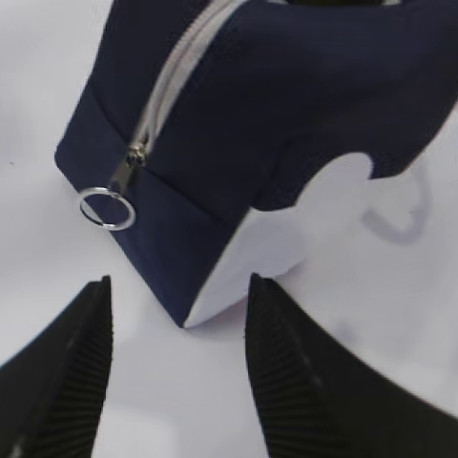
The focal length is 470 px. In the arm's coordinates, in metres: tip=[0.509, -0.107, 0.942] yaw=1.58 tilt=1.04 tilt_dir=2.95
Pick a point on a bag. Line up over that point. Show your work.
Bag: pixel (278, 104)
Spot straight below the gripper: (77, 416)
Offset right in the image: about 0.028 m
Offset up in the image: about 0.066 m
Image right, in the arm's axes = (cos(yaw), sin(yaw)) = (cos(1.58), sin(1.58)) = (-0.009, 1.000)
Image up, in the arm's axes = (-sin(yaw), cos(yaw)) = (-1.000, -0.009)
Move = offset right * image right + offset up * image up = 0.028 * (-0.009, 1.000) + 0.066 * (-1.000, -0.009) = (-0.066, 0.027) m
New position = tip + move = (0.509, -0.107) + (-0.066, 0.027) = (0.443, -0.080) m
Length of the move = sqrt((-0.066)^2 + 0.027^2) = 0.071 m
Already lined up (within 0.02 m)? 0.071 >= 0.02, so no
